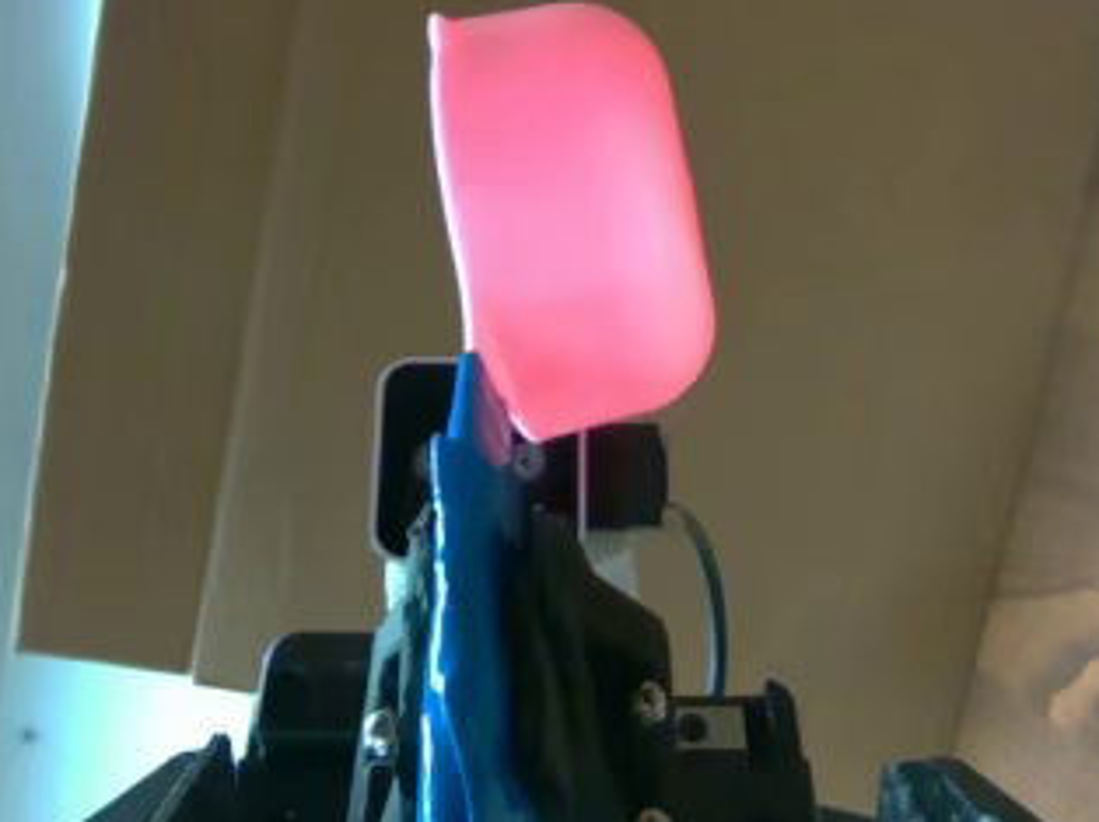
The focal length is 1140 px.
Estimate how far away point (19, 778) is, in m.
2.191
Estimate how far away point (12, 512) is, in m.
2.110
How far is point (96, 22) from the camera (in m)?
0.791
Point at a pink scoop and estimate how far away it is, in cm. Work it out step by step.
Position in the image: (589, 313)
Endpoints: (537, 8), (606, 422)
Span in pixels = √((606 - 537)² + (422 - 8)²) = 420 px
Actual span ≈ 6.3 cm
Depth = focal length × actual span / span in pixels = 1140 × 6.3 / 420 = 17.1 cm
